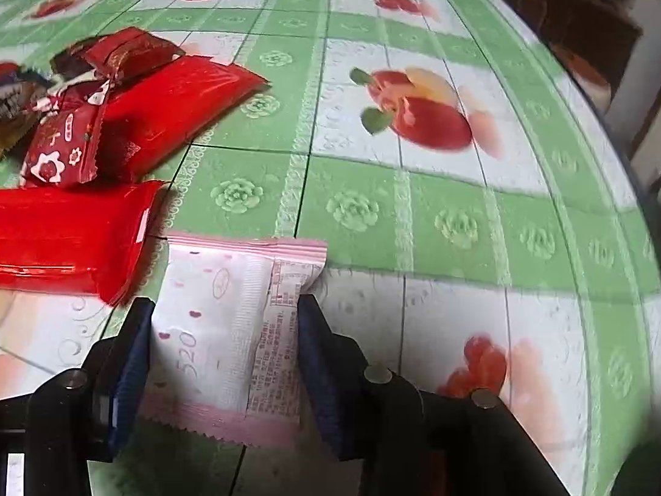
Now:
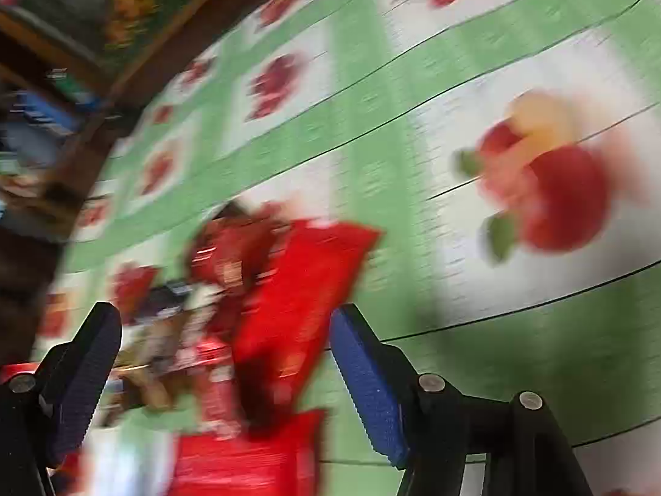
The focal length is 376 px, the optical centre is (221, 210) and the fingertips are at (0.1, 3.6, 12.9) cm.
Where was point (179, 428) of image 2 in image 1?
out of view
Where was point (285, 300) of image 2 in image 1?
[166, 91]
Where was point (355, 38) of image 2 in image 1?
out of view
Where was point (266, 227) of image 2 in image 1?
[167, 46]
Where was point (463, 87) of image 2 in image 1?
[376, 45]
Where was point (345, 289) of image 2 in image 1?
[227, 102]
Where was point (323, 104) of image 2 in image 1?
[251, 10]
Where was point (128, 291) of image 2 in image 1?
out of view
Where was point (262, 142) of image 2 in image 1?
[180, 11]
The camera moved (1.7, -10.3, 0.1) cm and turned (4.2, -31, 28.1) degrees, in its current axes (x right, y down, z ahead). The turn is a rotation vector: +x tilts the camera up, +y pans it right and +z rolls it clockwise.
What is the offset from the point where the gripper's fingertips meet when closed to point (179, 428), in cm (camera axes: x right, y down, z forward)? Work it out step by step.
Match in image 1: out of view, so can't triangulate
Estimated depth ~ 22.3 cm
Right of the camera ~ -2.9 cm
Down from the camera ~ 14.8 cm
From the fingertips = (right, down, depth) - fingertips = (-2.9, 14.8, 22.3) - (0.1, 3.6, 12.9) = (-3.0, 11.2, 9.4) cm
Between the fingers? no
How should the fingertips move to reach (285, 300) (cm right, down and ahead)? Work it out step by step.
Match in image 1: (166, 91)
Lens distortion: small
Corrected for the turn = (166, 91) rotated by (-4.2, 31, -28.1) degrees = (322, 107)
Disparity in y = 107 - 300 = -193 px
Pixels from centre = 107 - 210 = -103 px
Depth = (focal length * move down - pixels from centre * move ahead) / disparity = (376 * (-10.3) - (-103) * 0.1) / (-193) = (-3872.8 - (-10.3)) / (-193) = -3862.5 / (-193) = 20.0 cm
Right of the camera ~ 3.5 cm
Down from the camera ~ 5.0 cm
From the fingertips = (right, down, depth) - fingertips = (3.5, 5.0, 20.0) - (0.1, 3.6, 12.9) = (3.4, 1.4, 7.1) cm
Between the fingers? no
